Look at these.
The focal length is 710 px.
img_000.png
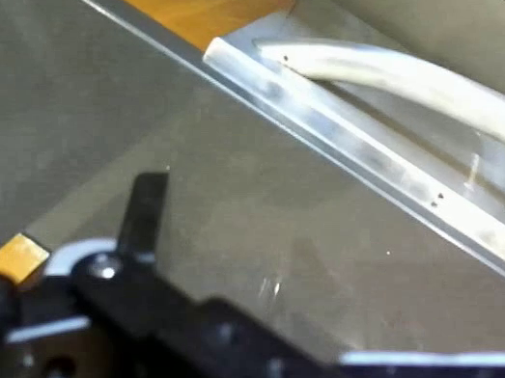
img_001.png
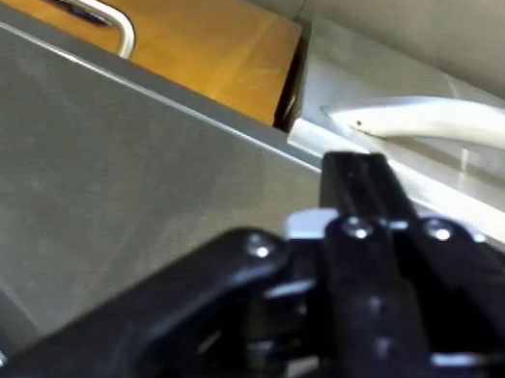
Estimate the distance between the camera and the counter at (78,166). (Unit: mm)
347 mm

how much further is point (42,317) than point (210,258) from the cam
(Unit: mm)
262 mm

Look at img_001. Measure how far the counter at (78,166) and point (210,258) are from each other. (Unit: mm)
243 mm

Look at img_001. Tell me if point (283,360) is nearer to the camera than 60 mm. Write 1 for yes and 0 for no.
0

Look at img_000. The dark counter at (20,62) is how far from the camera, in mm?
328 mm

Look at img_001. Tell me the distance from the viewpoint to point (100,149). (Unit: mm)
342 mm

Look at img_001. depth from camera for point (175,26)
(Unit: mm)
656 mm

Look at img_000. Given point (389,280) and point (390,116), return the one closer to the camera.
point (389,280)

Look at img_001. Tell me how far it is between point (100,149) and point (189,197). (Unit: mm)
49 mm

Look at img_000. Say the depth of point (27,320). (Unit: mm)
110 mm

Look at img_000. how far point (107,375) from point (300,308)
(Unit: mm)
227 mm

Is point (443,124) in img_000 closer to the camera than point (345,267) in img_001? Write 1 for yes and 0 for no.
0

